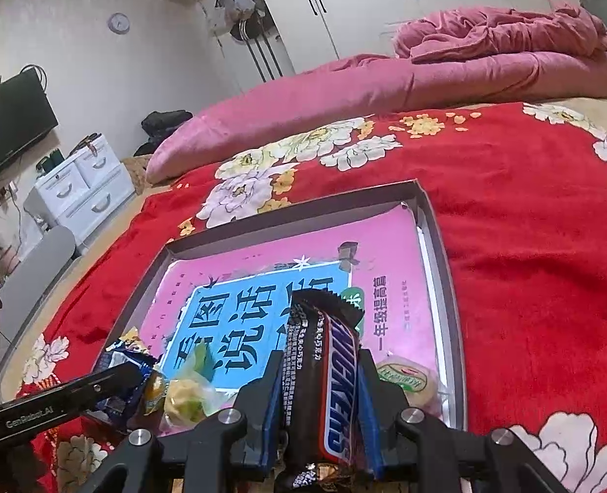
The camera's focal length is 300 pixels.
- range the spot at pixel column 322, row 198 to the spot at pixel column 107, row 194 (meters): 1.595
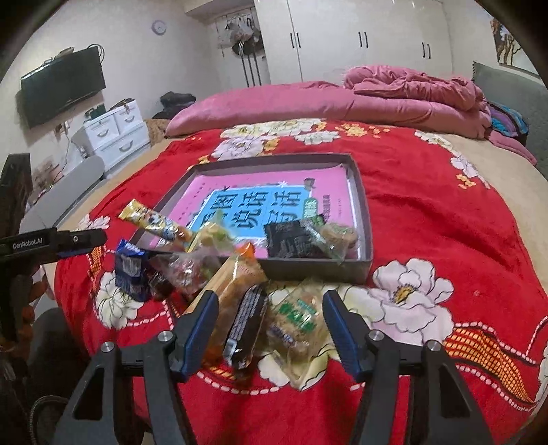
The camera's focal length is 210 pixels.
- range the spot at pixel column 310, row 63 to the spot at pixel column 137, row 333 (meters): 2.812
